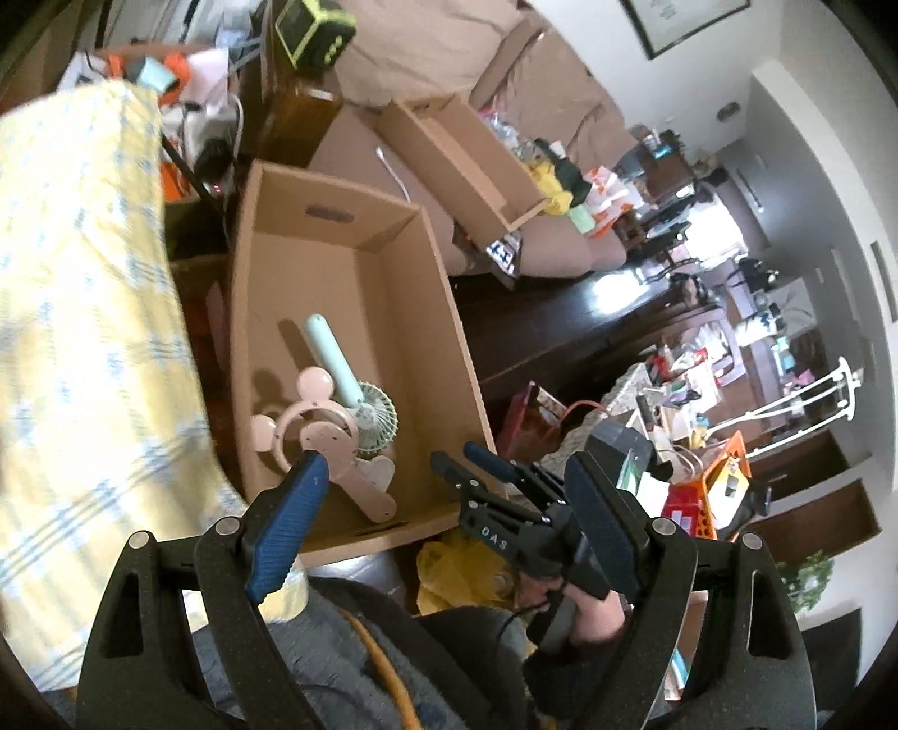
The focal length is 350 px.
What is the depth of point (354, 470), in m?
0.325
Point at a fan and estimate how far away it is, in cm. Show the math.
Pixel: (366, 401)
Edge pixels: (322, 316), (385, 447)
Apparent size = √((385 - 322)² + (447 - 316)²) = 145 px
Physical size ≈ 15.6 cm
Distance = focal length · physical size / apparent size = 350 · 15.6 / 145 = 37.7 cm
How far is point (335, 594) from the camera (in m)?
0.335
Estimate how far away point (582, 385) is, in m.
1.643
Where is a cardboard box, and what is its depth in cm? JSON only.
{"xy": [500, 178], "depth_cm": 75.9}
